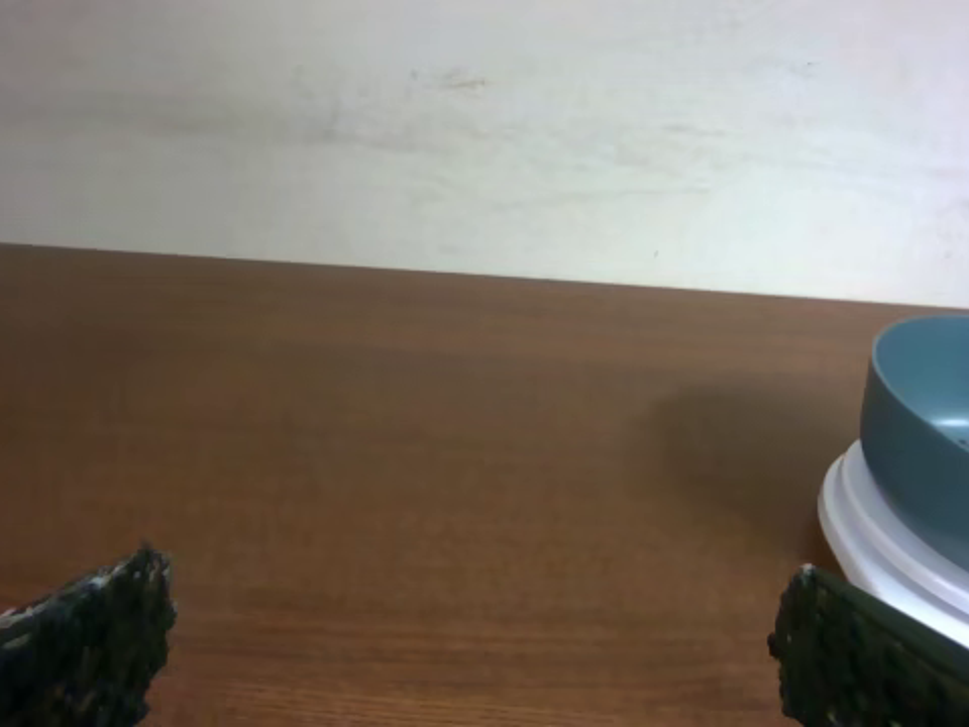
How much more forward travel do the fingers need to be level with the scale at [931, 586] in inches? around 5.5 inches
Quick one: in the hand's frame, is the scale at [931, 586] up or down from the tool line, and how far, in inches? down by 5.4 inches
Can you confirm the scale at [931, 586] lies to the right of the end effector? yes
